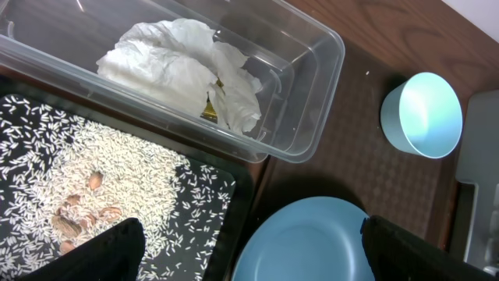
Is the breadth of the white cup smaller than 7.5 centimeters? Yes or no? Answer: no
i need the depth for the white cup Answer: Relative to the camera, the white cup sits at a depth of 39.1 centimeters.
